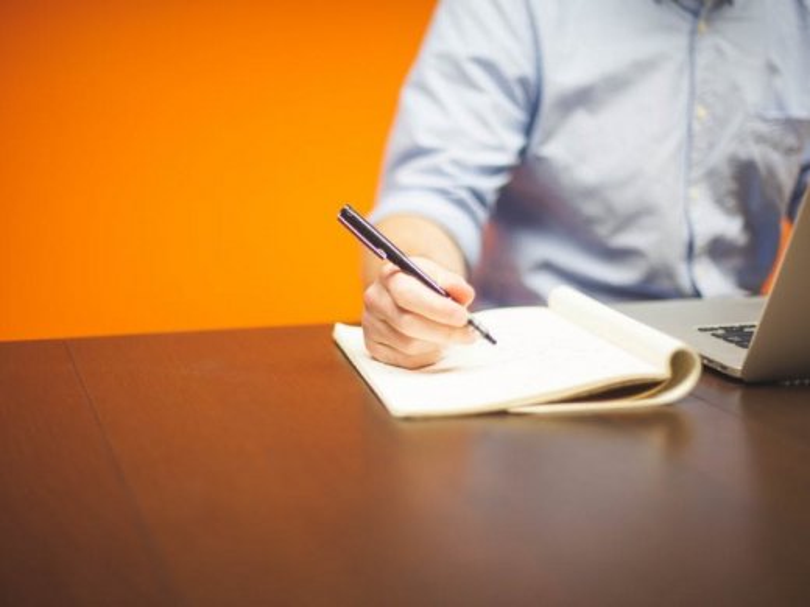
Query: To pick up the black pen near x=396, y=257, how wide is it across? Report lengths in inches.
Result: 0.4 inches.
Query: I'm curious how long the black pen near x=396, y=257 is.
A. 3.4 inches B. 5.0 inches
Result: B
Query: How long is the pen clip near x=363, y=238, measured along its longest visible side?
A. 3.0 inches B. 1.6 inches
Result: B
Query: Depth reading at the black pen near x=396, y=257?
A. 23.9 inches B. 36.1 inches
Result: B
